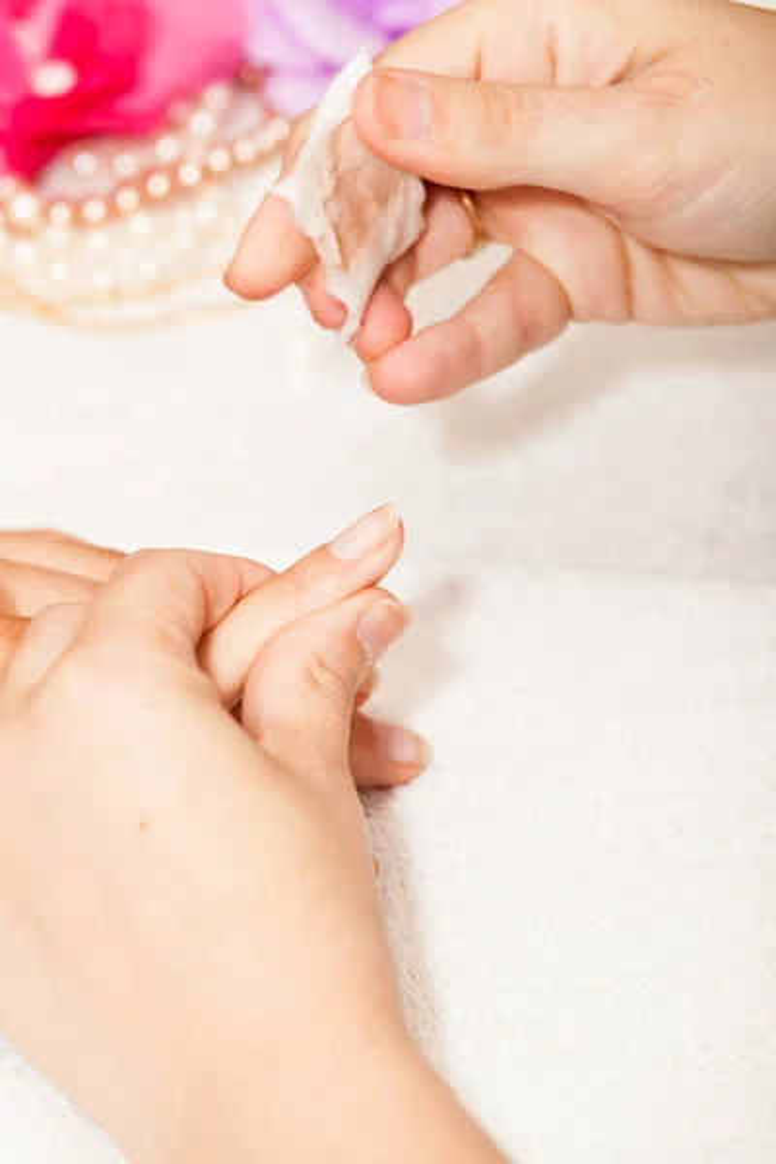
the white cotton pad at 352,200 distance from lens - 44 centimetres.
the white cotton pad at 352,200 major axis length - 5 centimetres.
